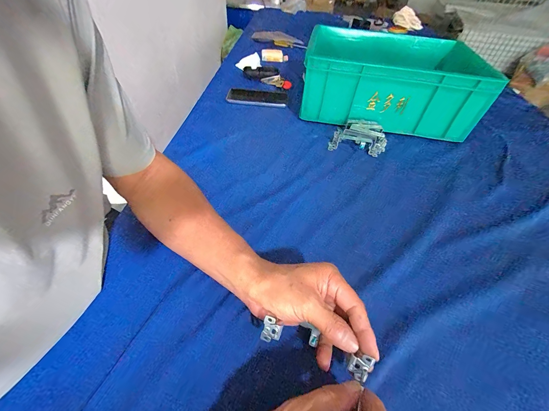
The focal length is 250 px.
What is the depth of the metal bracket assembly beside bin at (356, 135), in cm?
56.1
